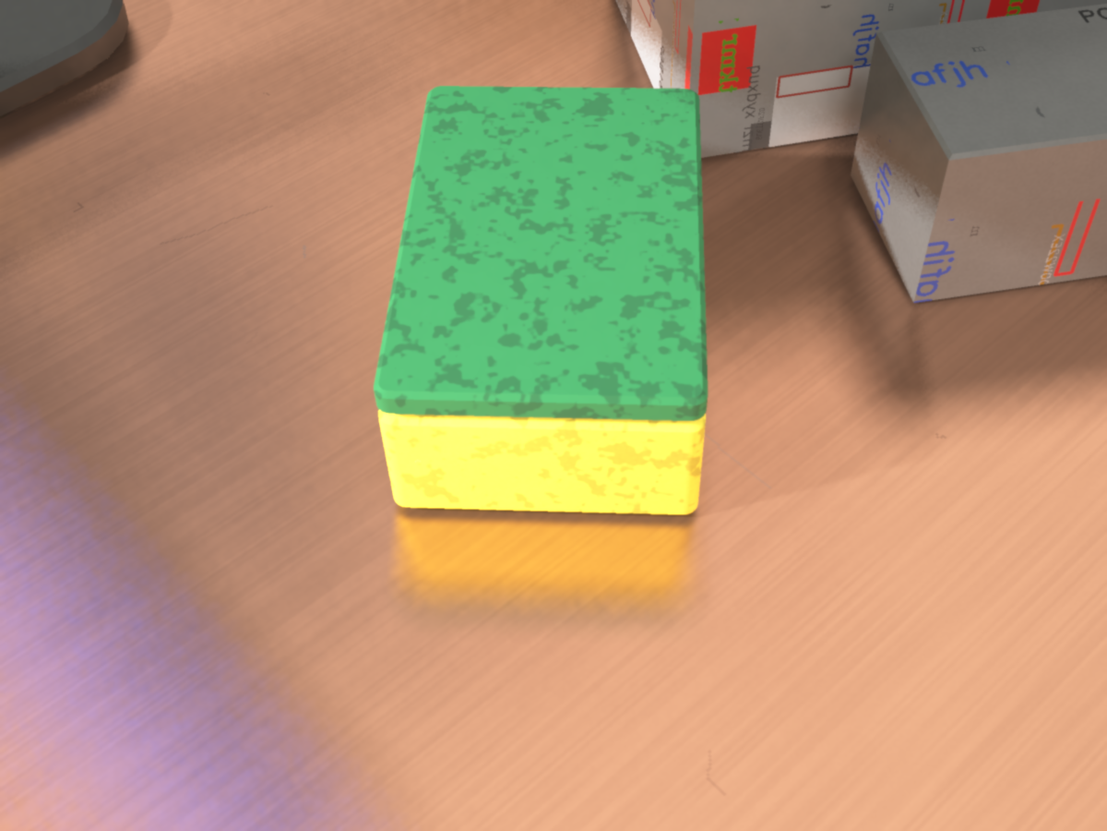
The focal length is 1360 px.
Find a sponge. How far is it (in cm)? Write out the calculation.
Position in the image: (550, 304)
Edge pixels: (390, 293), (705, 302)
Span in the image = sqrt((705 - 390)^2 + (302 - 293)^2) = 315 px
Real span ≈ 5.7 cm
Distance from the camera = focal length * real span / span in the image = 1360 * 5.7 / 315 = 24.6 cm
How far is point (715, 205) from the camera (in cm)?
31.1
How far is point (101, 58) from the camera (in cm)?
35.0
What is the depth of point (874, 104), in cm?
29.4
